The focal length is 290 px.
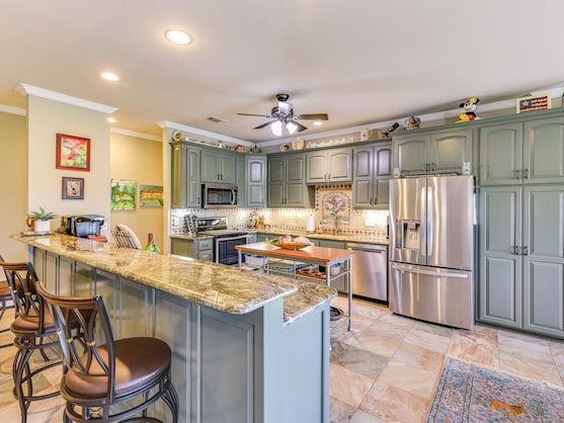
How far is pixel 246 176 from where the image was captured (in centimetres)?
571

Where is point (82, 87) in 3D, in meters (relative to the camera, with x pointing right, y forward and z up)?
(-2.18, 3.15, 1.36)

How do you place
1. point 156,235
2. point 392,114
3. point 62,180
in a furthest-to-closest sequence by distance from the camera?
point 156,235
point 392,114
point 62,180

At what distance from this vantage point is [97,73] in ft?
9.28

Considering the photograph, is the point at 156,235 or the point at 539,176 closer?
the point at 539,176

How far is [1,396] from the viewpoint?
6.94 feet

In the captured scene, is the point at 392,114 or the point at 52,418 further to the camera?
the point at 392,114

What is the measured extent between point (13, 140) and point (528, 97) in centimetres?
636

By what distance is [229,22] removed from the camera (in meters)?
2.08

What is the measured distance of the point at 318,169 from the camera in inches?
202

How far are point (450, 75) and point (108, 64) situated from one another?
327cm

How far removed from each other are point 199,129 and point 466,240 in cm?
425

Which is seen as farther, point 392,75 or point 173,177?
point 173,177

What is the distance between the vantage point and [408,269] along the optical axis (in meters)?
3.72

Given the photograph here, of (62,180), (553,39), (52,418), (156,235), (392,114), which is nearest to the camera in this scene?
(52,418)

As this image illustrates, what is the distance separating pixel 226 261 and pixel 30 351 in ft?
10.4

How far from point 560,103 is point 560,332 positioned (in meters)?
2.48

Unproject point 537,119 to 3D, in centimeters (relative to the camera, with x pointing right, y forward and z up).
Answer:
(272, 318, 98)

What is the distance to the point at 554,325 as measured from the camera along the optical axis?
314 cm

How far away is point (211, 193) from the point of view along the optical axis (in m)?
5.05

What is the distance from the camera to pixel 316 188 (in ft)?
18.1

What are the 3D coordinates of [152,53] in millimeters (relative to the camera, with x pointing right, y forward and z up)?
(-1109, 2472, 1354)

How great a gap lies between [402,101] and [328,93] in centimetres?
101
